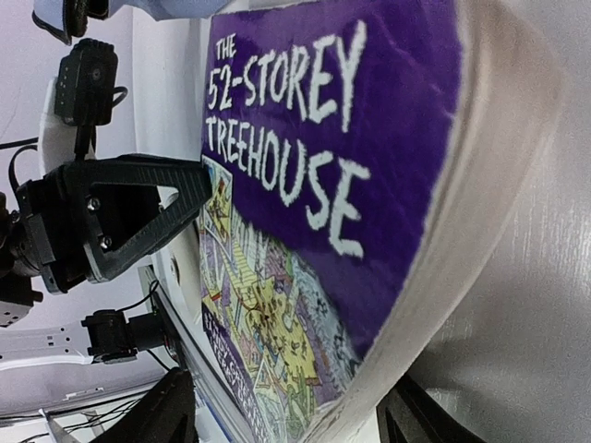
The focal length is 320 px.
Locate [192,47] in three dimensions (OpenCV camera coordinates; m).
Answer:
(-0.071, -0.129, 0.204)

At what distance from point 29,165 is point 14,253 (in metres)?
0.474

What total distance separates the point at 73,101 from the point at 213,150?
9.8 cm

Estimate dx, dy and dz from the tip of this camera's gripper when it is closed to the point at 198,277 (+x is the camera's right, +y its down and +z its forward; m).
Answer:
(-0.072, -0.008, 0.143)

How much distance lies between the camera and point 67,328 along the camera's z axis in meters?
0.400

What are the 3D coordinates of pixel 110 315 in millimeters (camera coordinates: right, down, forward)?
(-297, 155, 459)

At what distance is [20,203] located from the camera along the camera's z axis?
129 mm

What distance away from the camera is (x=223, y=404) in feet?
0.983

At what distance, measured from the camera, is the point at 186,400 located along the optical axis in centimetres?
7.7

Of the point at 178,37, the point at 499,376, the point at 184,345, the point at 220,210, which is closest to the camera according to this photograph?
the point at 499,376

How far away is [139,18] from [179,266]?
1.546 ft

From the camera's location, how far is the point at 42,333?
0.366m

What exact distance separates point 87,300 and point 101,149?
1.084 ft

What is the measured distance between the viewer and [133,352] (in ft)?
1.508

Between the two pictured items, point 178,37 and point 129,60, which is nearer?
point 178,37

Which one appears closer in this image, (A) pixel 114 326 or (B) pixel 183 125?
(B) pixel 183 125

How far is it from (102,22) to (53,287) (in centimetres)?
65.6

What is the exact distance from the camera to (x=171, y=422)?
0.217 feet

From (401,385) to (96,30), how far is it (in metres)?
0.767

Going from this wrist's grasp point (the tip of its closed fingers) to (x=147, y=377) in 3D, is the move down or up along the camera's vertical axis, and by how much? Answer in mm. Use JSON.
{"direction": "down", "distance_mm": 345}

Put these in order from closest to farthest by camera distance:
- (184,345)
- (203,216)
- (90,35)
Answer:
(203,216), (184,345), (90,35)

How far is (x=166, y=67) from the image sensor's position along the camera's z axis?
28.3cm

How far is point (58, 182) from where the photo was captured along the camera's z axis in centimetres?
13.5

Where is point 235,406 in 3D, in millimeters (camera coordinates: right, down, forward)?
(-53, 180, 273)

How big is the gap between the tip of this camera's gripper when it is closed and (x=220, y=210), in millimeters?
81

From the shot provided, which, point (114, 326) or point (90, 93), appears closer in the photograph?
point (90, 93)

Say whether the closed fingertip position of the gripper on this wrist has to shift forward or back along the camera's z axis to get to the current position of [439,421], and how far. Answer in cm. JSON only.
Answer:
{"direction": "back", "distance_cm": 3.5}
